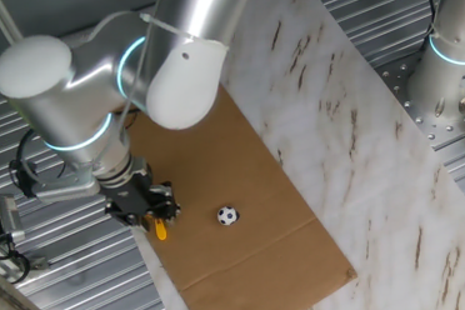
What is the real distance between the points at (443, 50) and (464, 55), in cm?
4.1
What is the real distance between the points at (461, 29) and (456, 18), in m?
0.023
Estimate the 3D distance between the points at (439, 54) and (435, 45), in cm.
1.8
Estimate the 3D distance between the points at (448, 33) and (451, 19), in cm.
3.2
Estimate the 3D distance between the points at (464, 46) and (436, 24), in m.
0.067
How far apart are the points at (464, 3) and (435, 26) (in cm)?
10.4
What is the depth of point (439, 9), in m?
1.036
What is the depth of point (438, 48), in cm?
108.0
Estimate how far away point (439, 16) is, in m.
1.038
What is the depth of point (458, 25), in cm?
100.6
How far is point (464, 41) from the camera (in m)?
1.029
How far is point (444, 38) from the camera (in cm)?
104.9
